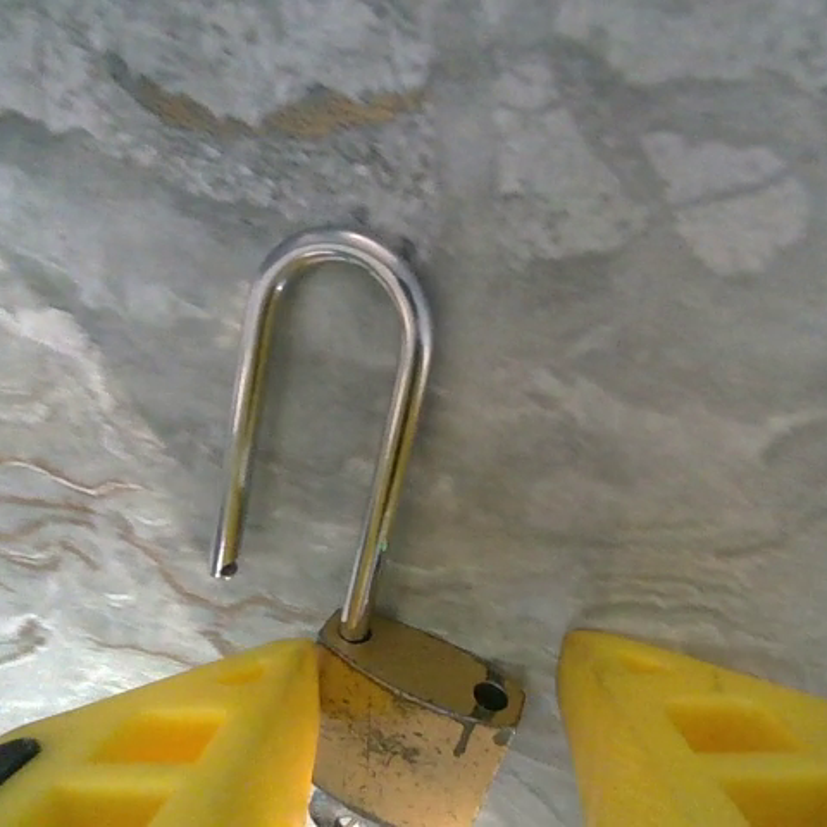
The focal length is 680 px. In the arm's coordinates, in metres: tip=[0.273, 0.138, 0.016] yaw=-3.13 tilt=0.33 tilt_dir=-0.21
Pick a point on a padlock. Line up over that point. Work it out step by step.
Padlock: pixel (404, 715)
Going straight down, the gripper lands at: (447, 669)
Error right in the picture ~ -0.004 m
Error up in the picture ~ -0.005 m
Picture right, in the arm's axes = (cos(yaw), sin(yaw)) = (cos(-3.13), sin(-3.13)) = (-1.000, -0.012)
Picture up, in the arm's axes = (-sin(yaw), cos(yaw)) = (0.012, -1.000)
Move = error right * picture right + error up * picture up = -0.004 * (-1.000, -0.012) + (-0.005) * (0.012, -1.000) = (0.004, 0.005) m
Target = tip + move = (0.273, 0.138) + (0.004, 0.005) = (0.277, 0.143) m
Length of the move = sqrt(0.004**2 + 0.005**2) = 0.006 m
Lined up before the move (within 0.02 m)? 0.006 < 0.02, so yes
